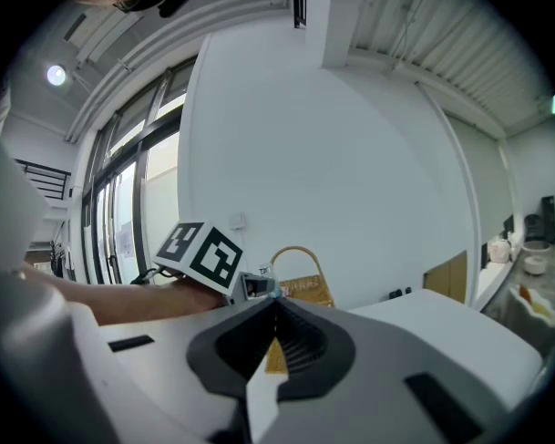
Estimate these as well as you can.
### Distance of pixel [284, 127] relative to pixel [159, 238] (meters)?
approx 1.459 m

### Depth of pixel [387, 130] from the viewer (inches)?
26.5 in from the camera.

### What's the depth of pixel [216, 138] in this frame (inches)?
Its depth is about 30.1 in.

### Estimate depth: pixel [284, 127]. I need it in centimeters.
Its depth is about 73.1 cm.

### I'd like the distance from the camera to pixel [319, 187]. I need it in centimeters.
About 68.7 cm from the camera.

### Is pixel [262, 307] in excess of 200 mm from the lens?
nope

